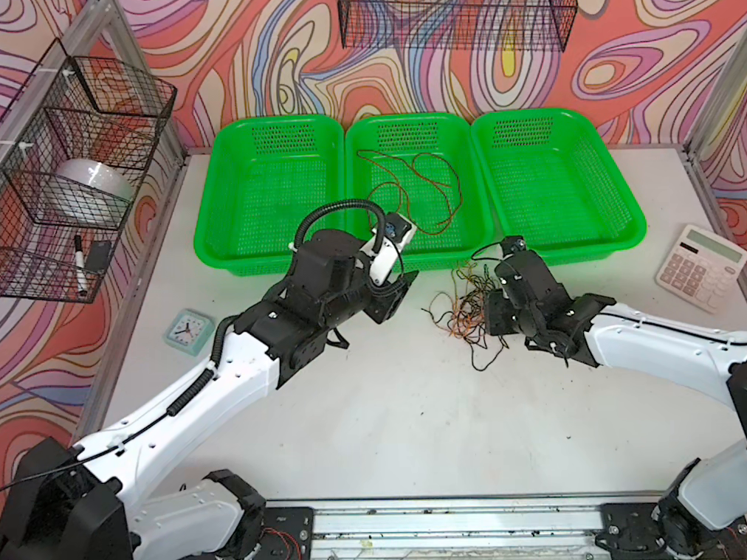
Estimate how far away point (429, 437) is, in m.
0.84
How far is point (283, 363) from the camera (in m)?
0.56
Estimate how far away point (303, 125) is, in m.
1.18
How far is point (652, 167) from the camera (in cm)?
125.5
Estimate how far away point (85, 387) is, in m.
0.92
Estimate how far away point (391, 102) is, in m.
1.19
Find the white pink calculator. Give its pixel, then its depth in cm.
(693, 269), 101.8 cm
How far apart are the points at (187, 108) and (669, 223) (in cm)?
104.5
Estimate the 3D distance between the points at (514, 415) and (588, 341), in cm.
29.6
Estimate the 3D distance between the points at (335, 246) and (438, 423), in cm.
40.3
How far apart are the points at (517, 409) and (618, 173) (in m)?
0.50
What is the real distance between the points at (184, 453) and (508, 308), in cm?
47.6
